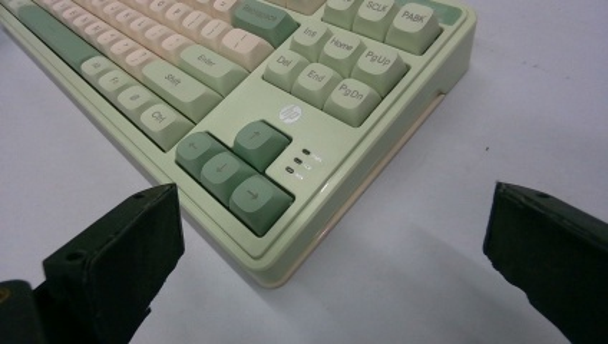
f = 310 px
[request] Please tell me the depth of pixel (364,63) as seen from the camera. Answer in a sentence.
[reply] The camera is separated from pixel (364,63) by 13.0 cm.
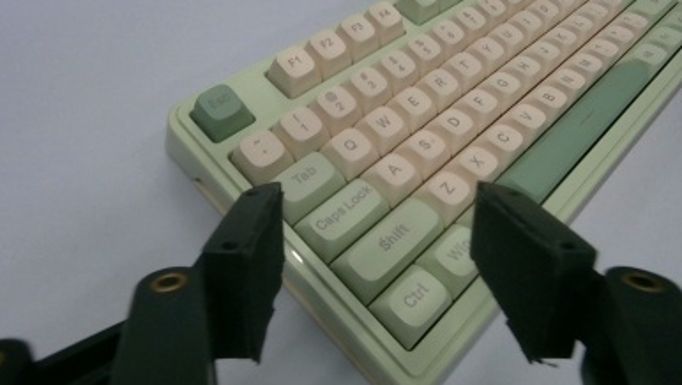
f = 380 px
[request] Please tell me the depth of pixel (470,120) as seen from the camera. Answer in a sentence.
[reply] The camera is separated from pixel (470,120) by 16.3 cm.
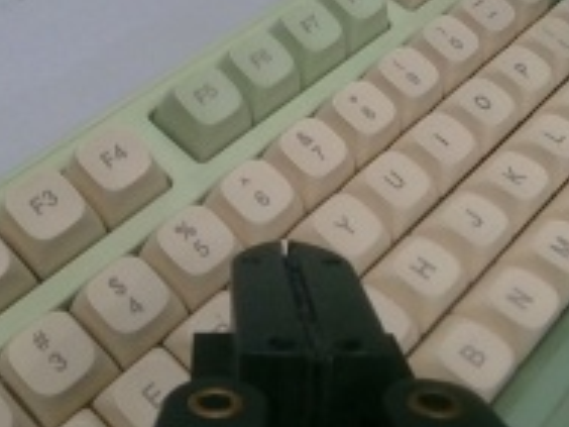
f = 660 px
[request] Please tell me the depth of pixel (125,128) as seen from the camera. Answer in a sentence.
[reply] The camera is separated from pixel (125,128) by 14.8 cm.
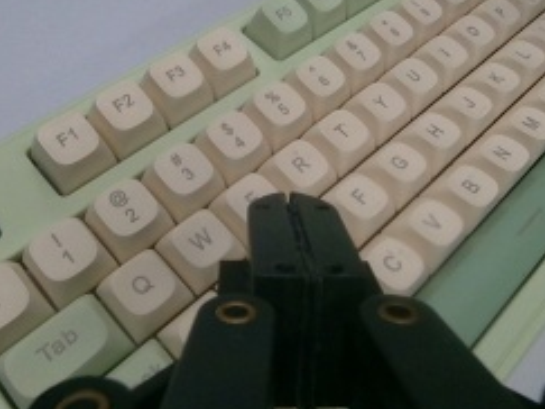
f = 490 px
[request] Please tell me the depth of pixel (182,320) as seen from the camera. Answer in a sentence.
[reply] The camera is separated from pixel (182,320) by 11.5 cm.
